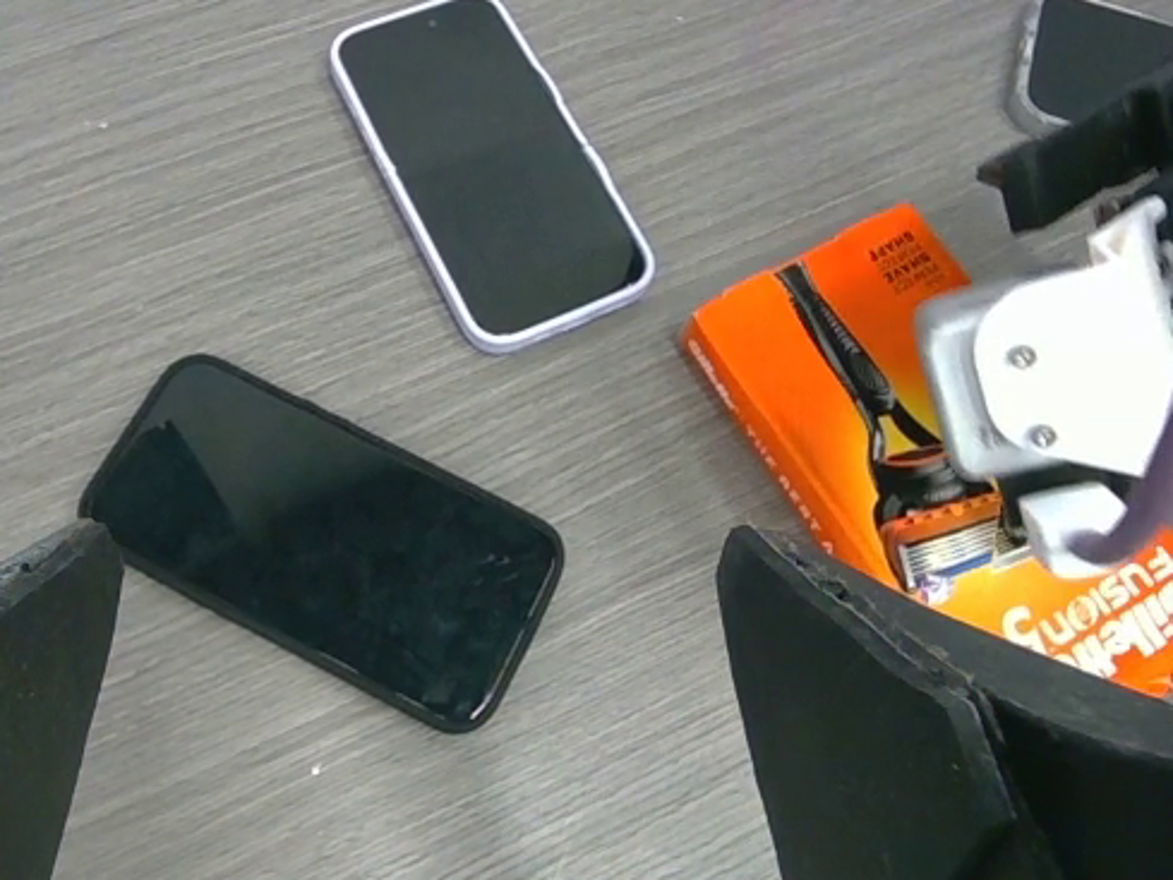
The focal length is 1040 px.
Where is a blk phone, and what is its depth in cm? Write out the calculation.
Location: (260, 504)
Endpoints: (123, 434), (528, 644)
Size in pixels = √((528 − 123)² + (644 − 434)²) = 456 px
Real size ≈ 15.2 cm
Depth = focal length × real size ÷ size in pixels = 1040 × 15.2 ÷ 456 = 34.7 cm
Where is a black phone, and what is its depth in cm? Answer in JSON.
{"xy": [1092, 44], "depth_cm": 43.5}
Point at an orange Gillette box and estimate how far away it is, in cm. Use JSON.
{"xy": [802, 348], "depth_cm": 36.0}
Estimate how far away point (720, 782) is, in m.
0.327
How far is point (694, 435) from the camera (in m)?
0.370
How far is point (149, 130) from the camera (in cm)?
40.5
